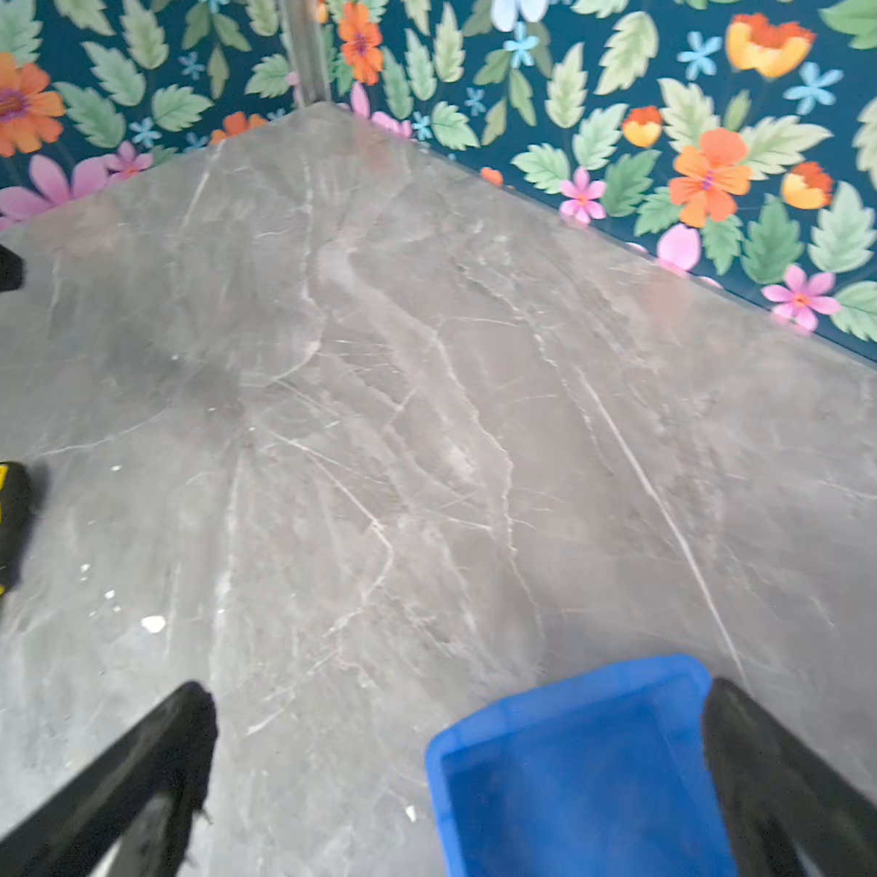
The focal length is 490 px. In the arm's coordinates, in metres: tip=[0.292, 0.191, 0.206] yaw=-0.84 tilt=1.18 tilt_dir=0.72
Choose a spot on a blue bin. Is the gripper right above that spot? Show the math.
Blue bin: at (568, 777)
Spot straight below the gripper: (440, 792)
Gap right in the image ~ 0.064 m
Gap up in the image ~ 0.010 m
Image right, in the arm's axes = (cos(yaw), sin(yaw)) = (cos(-0.84), sin(-0.84)) = (0.667, -0.745)
Image up, in the arm's axes = (-sin(yaw), cos(yaw)) = (0.745, 0.667)
Move = gap right * image right + gap up * image up = 0.064 * (0.667, -0.745) + 0.010 * (0.745, 0.667) = (0.050, -0.041) m
Target = tip + move = (0.292, 0.191) + (0.050, -0.041) = (0.342, 0.150) m
Length of the move = sqrt(0.050**2 + (-0.041)**2) = 0.065 m
Lined up (within 0.02 m)? 0.065 >= 0.02, so no
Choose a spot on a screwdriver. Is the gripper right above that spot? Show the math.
Screwdriver: at (3, 498)
Spot straight below the gripper: (440, 792)
Gap right in the image ~ -0.279 m
Gap up in the image ~ 0.148 m
Image right, in the arm's axes = (cos(yaw), sin(yaw)) = (cos(-0.84), sin(-0.84)) = (0.667, -0.745)
Image up, in the arm's axes = (-sin(yaw), cos(yaw)) = (0.745, 0.667)
Move = gap right * image right + gap up * image up = -0.279 * (0.667, -0.745) + 0.148 * (0.745, 0.667) = (-0.076, 0.307) m
Target = tip + move = (0.292, 0.191) + (-0.076, 0.307) = (0.216, 0.498) m
Length of the move = sqrt((-0.076)**2 + 0.307**2) = 0.316 m
Lined up (within 0.02 m)? 0.316 >= 0.02, so no
